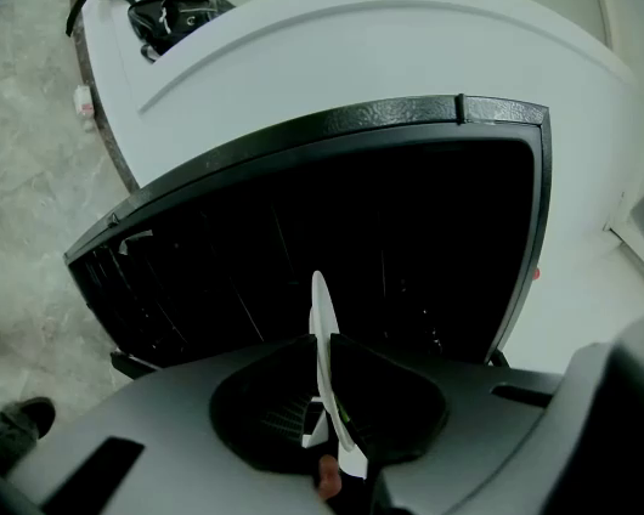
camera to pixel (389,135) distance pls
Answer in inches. Roughly 4.4 in.
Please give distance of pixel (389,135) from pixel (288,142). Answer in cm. Looks like 7.4 cm.
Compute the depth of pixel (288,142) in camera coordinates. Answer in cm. Approximately 11.8 cm.
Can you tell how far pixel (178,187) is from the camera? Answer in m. It's roughly 0.140 m from the lens.
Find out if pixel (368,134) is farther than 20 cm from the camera no
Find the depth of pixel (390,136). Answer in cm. Pixel (390,136) sits about 11.2 cm away.
